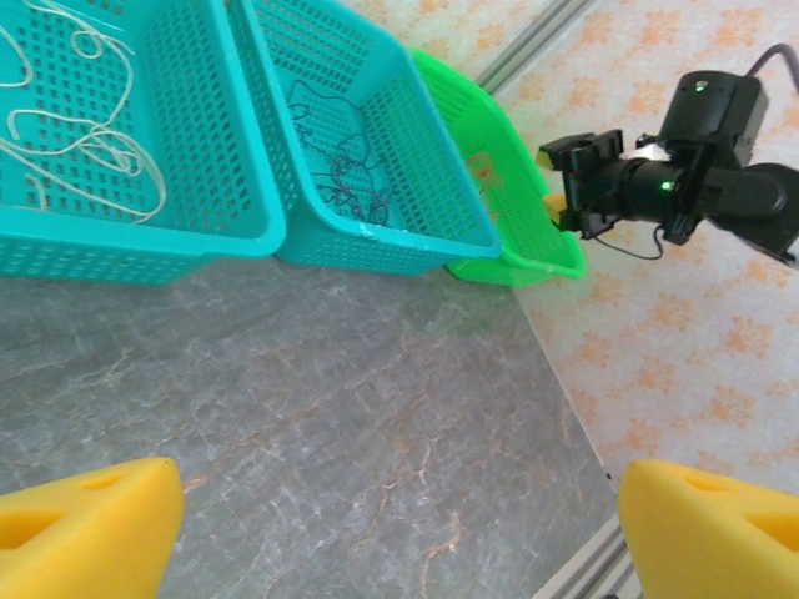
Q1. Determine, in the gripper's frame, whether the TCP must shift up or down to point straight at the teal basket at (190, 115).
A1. It's up.

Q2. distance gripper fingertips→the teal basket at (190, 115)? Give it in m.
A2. I estimate 0.388 metres.

